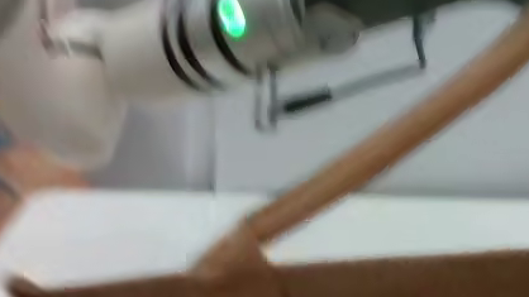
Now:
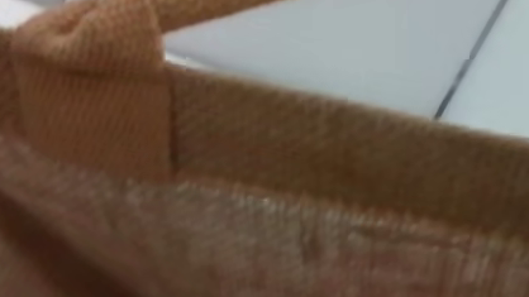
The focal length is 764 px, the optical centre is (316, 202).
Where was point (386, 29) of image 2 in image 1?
[487, 136]
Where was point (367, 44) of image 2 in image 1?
[474, 154]
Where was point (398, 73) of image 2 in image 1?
[510, 169]
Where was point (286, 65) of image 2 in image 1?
[410, 193]
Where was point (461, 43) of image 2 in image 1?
out of view
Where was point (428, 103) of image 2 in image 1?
out of view
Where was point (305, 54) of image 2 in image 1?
[424, 179]
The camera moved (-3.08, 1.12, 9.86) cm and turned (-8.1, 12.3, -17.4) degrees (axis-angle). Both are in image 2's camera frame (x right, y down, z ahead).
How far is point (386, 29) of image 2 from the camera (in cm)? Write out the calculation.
In image 1: (487, 136)
Lens distortion: small
With the camera's turn undone = (487, 136) rotated by (8.1, -12.3, 17.4) degrees = (352, 59)
Disparity in x = 352 - 386 = -34 px
Pixels from centre = 352 - 316 = 36 px
Depth = (focal length · move right - pixels from centre · move ahead) / disparity = (764 · (-3.08) - 36 · 9.86) / (-34) = (-2353.12 - 354.96) / (-34) = -2708.08 / (-34) = 79.6 cm
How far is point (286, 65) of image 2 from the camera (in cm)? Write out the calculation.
In image 1: (410, 193)
Lens distortion: small
With the camera's turn undone = (410, 193) rotated by (8.1, -12.3, 17.4) degrees = (263, 90)
Disparity in y = 90 - 65 = 25 px
Pixels from centre = 90 - 202 = -112 px
Depth = (focal length · move down - pixels from centre · move ahead) / disparity = (764 · 1.12 - (-112) · 9.86) / 25 = (855.68 - (-1104.32)) / 25 = 1960 / 25 = 78.4 cm
